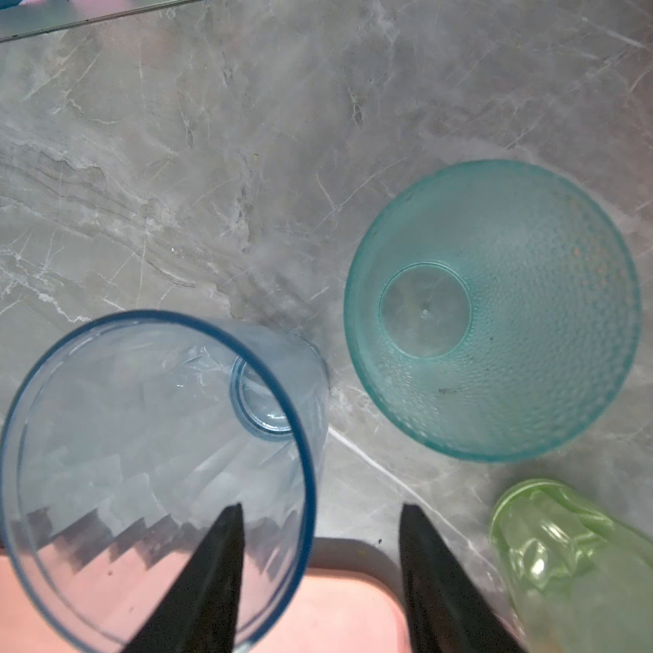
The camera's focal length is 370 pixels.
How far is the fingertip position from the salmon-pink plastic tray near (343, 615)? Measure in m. Approx. 0.171 m
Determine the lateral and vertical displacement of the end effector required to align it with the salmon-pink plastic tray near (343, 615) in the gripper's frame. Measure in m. Right 0.019 m, down 0.159 m
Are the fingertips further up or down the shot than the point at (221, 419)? Down
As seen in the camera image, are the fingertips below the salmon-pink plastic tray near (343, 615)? No
